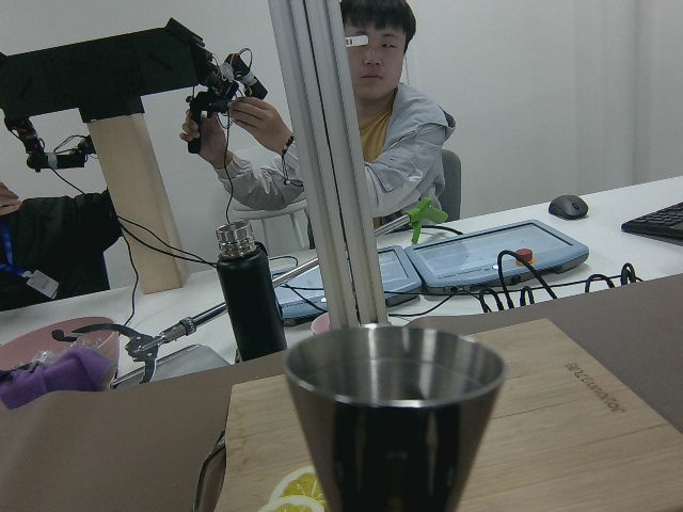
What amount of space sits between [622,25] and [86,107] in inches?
82.53

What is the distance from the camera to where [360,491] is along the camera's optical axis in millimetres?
186

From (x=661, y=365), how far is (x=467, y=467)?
1.066 feet

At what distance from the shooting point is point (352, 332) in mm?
267

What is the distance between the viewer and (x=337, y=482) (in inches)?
7.61

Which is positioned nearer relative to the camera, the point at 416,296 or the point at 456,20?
the point at 416,296

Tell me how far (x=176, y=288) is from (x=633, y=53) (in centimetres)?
204.3

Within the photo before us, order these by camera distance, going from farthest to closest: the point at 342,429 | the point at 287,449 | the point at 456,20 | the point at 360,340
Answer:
the point at 456,20
the point at 287,449
the point at 360,340
the point at 342,429

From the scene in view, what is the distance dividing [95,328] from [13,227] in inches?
28.87

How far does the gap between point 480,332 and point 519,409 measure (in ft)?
0.487

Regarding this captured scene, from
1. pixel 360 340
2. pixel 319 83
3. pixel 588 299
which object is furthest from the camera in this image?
pixel 588 299

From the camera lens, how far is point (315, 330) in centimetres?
65.8

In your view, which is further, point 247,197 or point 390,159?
point 247,197

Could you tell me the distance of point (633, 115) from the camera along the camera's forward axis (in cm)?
212.5

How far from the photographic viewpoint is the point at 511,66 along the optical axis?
233.7 cm

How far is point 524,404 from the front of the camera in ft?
1.290

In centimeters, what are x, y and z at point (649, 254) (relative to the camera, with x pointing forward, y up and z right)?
(87.5, 0.8, 54.3)

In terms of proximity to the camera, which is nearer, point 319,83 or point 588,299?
point 319,83

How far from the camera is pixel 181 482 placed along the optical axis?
1.316ft

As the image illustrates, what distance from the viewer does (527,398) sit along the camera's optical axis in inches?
15.71

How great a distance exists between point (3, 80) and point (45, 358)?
63.3cm

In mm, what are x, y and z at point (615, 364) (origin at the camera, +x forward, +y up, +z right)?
(448, -95, 247)

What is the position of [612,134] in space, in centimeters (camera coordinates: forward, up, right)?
(225.4, 56.5, 122.8)
